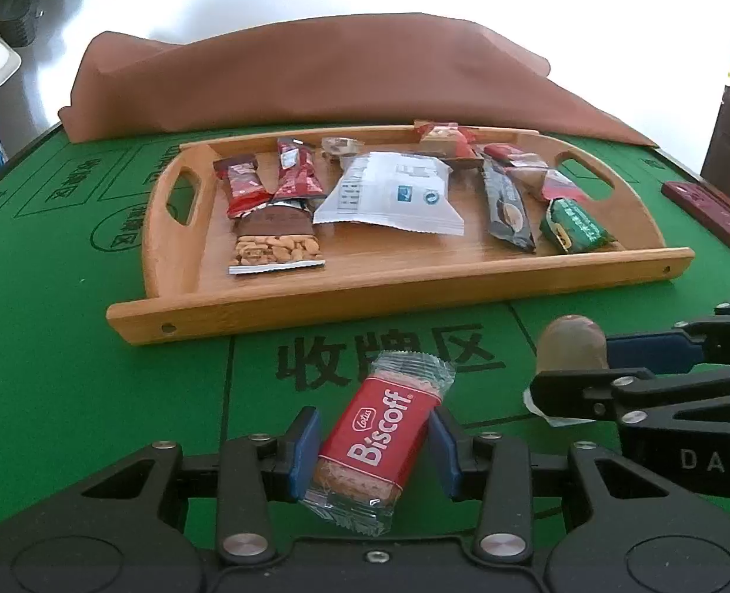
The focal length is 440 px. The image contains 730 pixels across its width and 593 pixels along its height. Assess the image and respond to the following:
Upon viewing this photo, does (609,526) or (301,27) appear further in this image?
(301,27)

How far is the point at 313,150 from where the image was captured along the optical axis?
1.338 feet

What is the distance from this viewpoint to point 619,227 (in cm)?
30.5

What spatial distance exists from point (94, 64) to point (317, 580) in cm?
62.4

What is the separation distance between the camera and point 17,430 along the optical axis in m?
0.168

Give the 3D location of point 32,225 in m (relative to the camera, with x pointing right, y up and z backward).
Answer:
(-0.326, 0.073, -0.336)

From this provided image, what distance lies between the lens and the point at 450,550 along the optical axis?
59 mm

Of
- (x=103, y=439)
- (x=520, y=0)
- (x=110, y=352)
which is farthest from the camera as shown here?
(x=520, y=0)

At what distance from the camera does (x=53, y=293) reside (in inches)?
10.05

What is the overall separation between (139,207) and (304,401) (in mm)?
262

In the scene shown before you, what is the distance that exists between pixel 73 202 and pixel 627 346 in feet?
1.548

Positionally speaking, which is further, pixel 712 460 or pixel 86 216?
pixel 86 216

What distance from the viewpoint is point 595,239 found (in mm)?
275

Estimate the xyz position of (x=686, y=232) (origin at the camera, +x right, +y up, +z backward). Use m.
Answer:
(0.320, 0.067, -0.350)

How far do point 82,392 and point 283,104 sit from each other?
0.428 m

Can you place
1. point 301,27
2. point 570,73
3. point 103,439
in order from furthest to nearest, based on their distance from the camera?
point 570,73
point 301,27
point 103,439

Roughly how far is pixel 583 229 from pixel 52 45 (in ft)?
3.994

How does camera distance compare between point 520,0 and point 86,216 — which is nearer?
point 86,216

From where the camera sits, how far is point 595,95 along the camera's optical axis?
3.373ft

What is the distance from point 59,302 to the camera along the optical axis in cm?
24.8

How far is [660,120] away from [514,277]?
51.66 inches

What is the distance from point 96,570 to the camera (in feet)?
0.151

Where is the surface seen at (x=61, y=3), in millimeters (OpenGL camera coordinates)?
(-751, 728, -696)
